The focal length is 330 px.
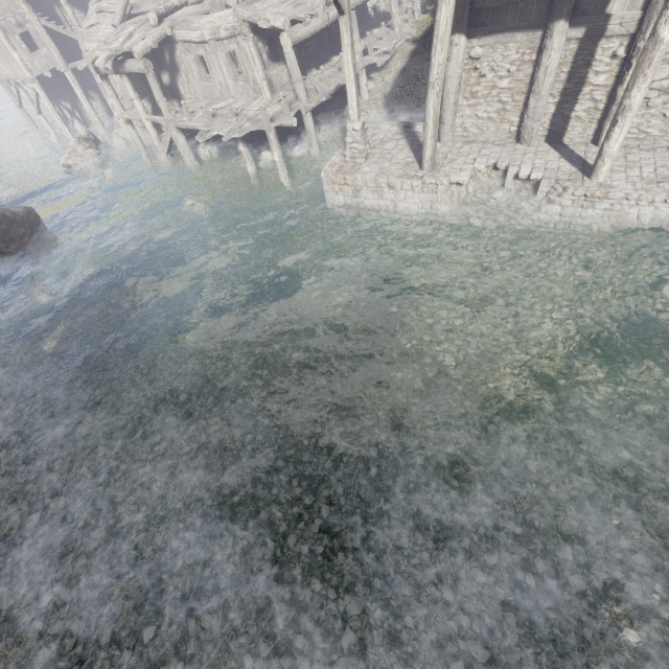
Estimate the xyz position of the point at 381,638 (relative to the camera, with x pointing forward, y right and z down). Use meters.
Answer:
(5.02, 0.70, 4.56)

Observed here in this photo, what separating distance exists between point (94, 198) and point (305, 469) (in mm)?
21056

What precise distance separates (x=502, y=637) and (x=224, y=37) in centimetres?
2064

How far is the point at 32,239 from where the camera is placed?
612 inches

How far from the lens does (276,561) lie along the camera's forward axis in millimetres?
5949

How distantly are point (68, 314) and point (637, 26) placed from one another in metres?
19.0

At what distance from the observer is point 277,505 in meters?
6.59

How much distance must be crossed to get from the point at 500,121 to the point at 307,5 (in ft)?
30.9

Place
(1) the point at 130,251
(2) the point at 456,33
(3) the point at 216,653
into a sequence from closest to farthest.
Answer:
(3) the point at 216,653 → (2) the point at 456,33 → (1) the point at 130,251

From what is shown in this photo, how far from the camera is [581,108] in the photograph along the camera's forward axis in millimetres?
9922

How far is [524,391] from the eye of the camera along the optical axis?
7223mm

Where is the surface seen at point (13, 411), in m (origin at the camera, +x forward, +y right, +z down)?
(9.27, -8.91, 2.13)

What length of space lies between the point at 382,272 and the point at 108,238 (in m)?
13.4

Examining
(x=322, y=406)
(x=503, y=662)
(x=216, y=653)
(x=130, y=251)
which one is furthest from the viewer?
(x=130, y=251)

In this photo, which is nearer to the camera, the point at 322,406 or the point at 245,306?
the point at 322,406

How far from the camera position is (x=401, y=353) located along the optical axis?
845 cm

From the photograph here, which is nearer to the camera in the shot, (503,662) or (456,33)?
(503,662)

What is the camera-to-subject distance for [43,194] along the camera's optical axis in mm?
21406

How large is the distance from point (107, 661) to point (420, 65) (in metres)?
24.3

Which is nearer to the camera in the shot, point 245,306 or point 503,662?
point 503,662

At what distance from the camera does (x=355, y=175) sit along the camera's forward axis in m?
11.5

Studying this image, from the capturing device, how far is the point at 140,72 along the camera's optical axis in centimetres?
1554

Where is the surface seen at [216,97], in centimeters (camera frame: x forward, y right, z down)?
(1686, -593, -1193)
